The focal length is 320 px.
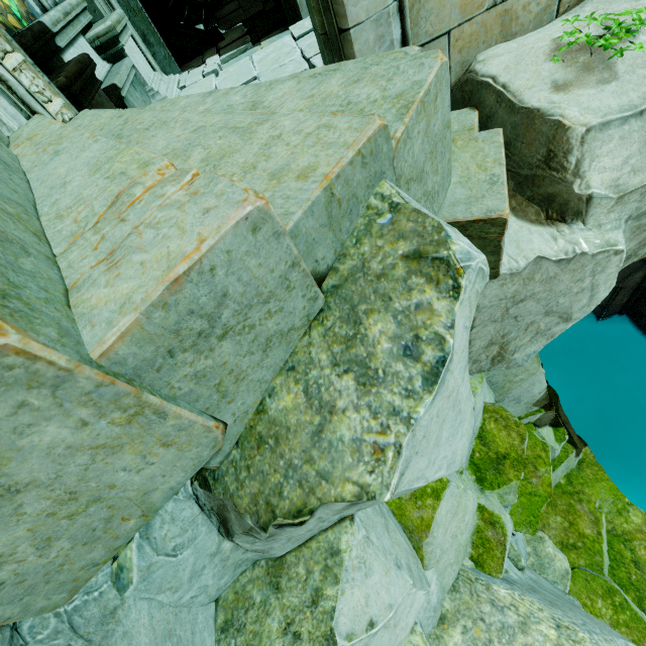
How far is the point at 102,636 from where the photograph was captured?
1250mm

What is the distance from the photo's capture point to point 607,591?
25.1 feet

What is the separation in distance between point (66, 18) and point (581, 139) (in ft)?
21.2

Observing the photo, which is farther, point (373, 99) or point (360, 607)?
point (360, 607)

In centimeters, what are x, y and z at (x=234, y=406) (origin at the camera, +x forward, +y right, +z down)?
(130, -35, 33)

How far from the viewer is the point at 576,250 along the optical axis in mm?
2646

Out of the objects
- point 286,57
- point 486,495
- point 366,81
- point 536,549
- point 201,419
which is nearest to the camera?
point 201,419

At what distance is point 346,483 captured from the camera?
3.72 feet

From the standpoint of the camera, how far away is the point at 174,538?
150cm

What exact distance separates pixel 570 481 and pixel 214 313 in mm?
11952

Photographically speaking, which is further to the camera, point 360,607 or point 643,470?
point 643,470

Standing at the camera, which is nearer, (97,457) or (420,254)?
(97,457)

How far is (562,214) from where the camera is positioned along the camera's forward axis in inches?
107

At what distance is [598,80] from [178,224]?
344cm

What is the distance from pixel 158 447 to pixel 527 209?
3.31 metres

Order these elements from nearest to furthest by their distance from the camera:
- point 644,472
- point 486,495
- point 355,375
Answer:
point 355,375 → point 486,495 → point 644,472

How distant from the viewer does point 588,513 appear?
8.69 m

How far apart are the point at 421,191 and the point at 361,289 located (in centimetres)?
92

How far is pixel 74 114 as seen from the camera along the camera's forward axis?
3.48 meters

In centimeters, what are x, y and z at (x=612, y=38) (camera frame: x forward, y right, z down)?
(240, 215, -212)

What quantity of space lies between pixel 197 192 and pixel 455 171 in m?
2.21

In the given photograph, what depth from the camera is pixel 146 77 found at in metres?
5.71

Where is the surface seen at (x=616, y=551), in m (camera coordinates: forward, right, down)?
(8.48, 7.70, 6.01)
